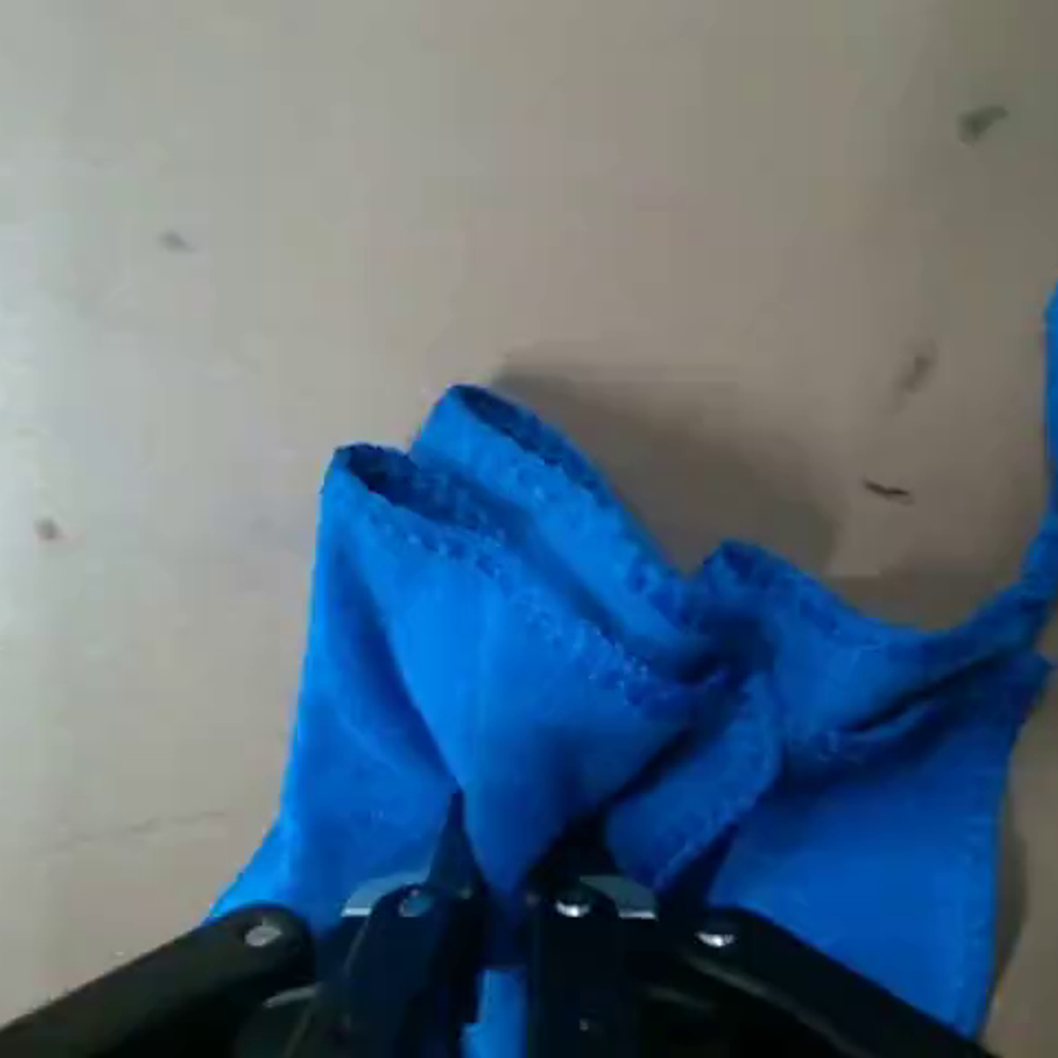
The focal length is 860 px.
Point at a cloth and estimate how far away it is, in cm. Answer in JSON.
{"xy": [510, 649], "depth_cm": 12.7}
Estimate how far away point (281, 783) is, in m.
0.160
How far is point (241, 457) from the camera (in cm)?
14.1
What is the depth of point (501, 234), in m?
0.129
